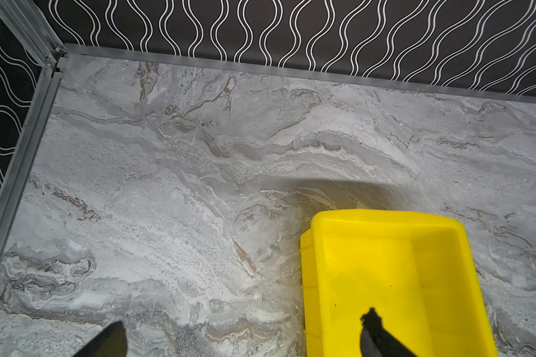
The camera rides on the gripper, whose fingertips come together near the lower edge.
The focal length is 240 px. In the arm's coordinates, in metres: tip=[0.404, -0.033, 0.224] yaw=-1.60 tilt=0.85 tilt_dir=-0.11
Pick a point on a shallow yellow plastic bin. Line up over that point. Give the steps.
Shallow yellow plastic bin: pixel (391, 261)
Going straight down, the gripper lands at: (230, 317)
Offset right in the picture ≈ 0.220 m
Offset up in the picture ≈ 0.065 m
Picture right, in the arm's axes = (cos(yaw), sin(yaw)) = (cos(-1.60), sin(-1.60)) = (-0.029, -1.000)
Picture up, in the arm's axes = (-sin(yaw), cos(yaw)) = (1.000, -0.029)
Move = offset right × picture right + offset up × picture up = 0.220 × (-0.029, -1.000) + 0.065 × (1.000, -0.029) = (0.059, -0.222) m
Goal = tip + move = (0.404, -0.033) + (0.059, -0.222) = (0.463, -0.255) m
Distance to move = √(0.059² + (-0.222)²) = 0.230 m
Lined up already (within 0.02 m)? 0.230 ≥ 0.02, so no
